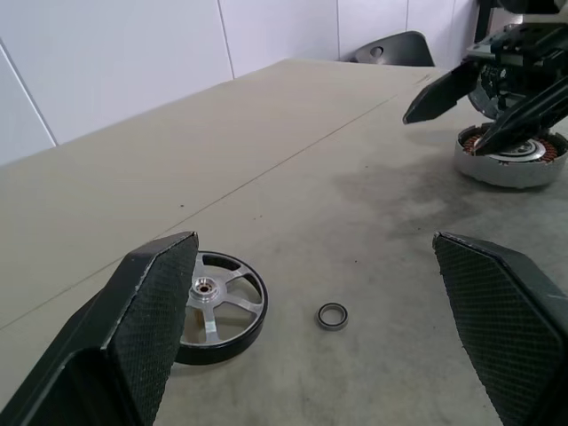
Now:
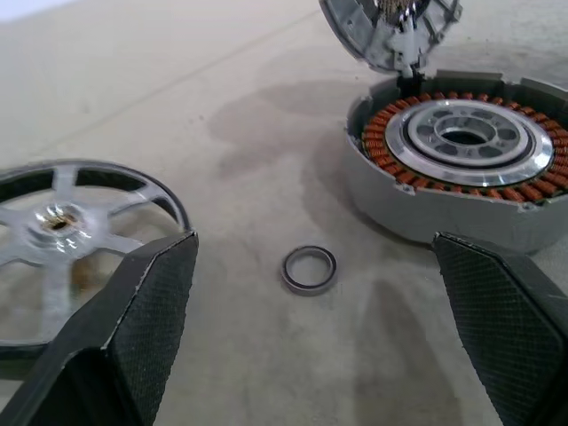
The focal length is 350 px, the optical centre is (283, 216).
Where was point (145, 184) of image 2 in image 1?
[239, 265]
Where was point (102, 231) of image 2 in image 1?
[224, 292]
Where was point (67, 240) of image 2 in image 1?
[209, 297]
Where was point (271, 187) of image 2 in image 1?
[309, 267]
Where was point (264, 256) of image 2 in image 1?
[307, 307]
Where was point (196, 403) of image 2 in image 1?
[277, 379]
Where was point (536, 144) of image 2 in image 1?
hidden
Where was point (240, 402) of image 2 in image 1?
[299, 379]
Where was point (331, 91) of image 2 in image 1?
[346, 200]
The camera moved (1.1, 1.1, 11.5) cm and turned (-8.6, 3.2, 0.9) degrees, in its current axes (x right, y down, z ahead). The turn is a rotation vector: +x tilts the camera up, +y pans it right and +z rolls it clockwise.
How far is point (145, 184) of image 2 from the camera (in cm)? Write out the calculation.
In image 1: (239, 265)
Lens distortion: small
Corrected for the turn = (239, 265) rotated by (8.6, -3.2, -0.9) degrees = (220, 213)
Disparity in x = 220 - 145 = 75 px
Pixels from centre = 220 - 283 = -63 px
Depth = (focal length * move right - pixels from centre * move ahead) / disparity = (350 * 1.1 - (-63) * 11.5) / 75 = (385 - (-724.5)) / 75 = 1109.5 / 75 = 14.8 cm
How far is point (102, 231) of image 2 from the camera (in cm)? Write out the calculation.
In image 1: (224, 292)
Lens distortion: small
Corrected for the turn = (224, 292) rotated by (8.6, -3.2, -0.9) degrees = (206, 240)
Disparity in x = 206 - 102 = 104 px
Pixels from centre = 206 - 283 = -77 px
Depth = (focal length * move right - pixels from centre * move ahead) / disparity = (350 * 1.1 - (-77) * 11.5) / 104 = (385 - (-885.5)) / 104 = 1270.5 / 104 = 12.2 cm
